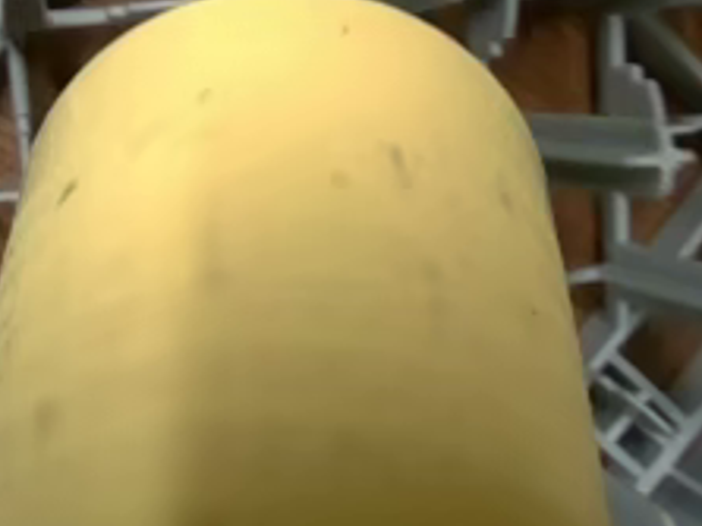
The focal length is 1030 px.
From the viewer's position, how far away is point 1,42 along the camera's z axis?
21.9 centimetres

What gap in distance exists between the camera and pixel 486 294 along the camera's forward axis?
95 mm

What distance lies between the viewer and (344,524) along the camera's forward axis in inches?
3.03

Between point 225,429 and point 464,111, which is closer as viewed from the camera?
point 225,429

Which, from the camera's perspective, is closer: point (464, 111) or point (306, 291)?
point (306, 291)

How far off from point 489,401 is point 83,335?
0.035m

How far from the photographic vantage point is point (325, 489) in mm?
78

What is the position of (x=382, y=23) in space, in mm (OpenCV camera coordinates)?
(3, -26, 110)

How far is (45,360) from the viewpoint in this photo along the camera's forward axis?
8.9 cm

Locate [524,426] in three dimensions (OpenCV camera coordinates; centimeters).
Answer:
(1.5, 1.4, 8.9)

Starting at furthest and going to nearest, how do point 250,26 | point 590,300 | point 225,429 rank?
point 590,300, point 250,26, point 225,429

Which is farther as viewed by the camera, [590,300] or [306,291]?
[590,300]

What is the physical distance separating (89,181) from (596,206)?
0.204 meters

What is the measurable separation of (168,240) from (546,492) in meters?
0.039

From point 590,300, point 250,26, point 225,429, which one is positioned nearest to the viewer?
point 225,429

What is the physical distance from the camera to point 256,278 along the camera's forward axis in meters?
0.087

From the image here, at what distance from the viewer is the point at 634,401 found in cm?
27.9

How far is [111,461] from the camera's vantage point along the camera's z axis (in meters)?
0.079

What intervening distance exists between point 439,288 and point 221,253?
0.064ft

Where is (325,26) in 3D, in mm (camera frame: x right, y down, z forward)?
(-3, -25, 107)

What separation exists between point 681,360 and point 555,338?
0.688 feet

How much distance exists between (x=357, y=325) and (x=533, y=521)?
2.1 cm

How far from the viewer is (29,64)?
0.232 meters
